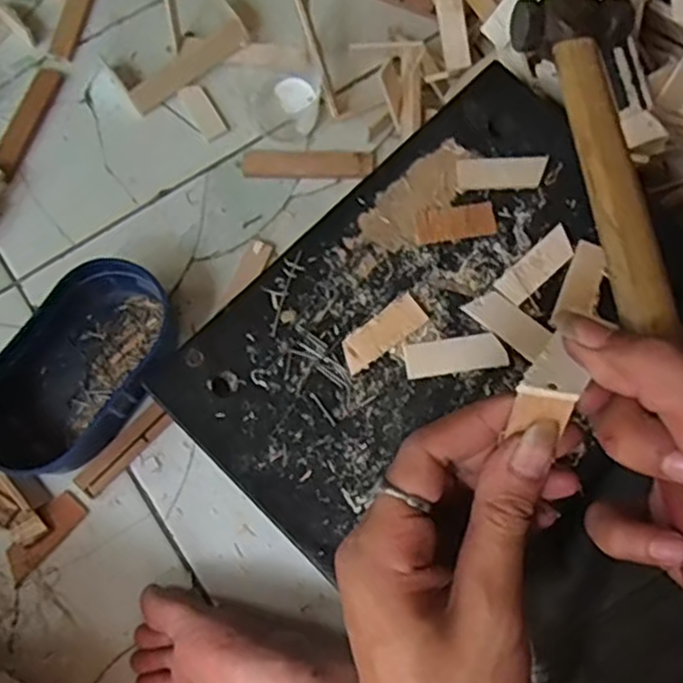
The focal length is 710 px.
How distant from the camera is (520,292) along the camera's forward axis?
0.388 meters

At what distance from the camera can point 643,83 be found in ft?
1.414

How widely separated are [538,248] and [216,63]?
313 mm

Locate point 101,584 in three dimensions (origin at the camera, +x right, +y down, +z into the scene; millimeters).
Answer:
(-163, 165, 473)

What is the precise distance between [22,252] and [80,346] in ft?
0.288

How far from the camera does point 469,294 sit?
390 millimetres

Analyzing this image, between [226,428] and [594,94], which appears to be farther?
[226,428]

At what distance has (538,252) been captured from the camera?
39.4 cm

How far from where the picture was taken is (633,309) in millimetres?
254

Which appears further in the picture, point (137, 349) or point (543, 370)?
point (137, 349)

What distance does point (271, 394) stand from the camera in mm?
376

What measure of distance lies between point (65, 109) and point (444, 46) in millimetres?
291

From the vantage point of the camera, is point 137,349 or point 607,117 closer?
point 607,117

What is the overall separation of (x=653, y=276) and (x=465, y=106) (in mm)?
203

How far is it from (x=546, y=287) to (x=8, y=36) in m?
0.468

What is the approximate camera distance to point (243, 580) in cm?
47.4

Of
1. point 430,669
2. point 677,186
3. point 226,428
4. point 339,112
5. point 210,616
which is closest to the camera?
point 430,669

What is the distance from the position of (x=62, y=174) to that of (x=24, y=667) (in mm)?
353

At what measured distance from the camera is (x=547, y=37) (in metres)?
0.291

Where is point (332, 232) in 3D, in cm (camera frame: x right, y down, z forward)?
(-0.5, -6.0, 40.0)

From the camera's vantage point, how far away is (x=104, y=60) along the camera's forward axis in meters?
0.567

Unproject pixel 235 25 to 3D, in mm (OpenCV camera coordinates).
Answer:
(-81, -241, 567)

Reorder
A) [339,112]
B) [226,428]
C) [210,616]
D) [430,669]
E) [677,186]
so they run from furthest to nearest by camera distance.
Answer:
[339,112] > [677,186] > [210,616] > [226,428] > [430,669]
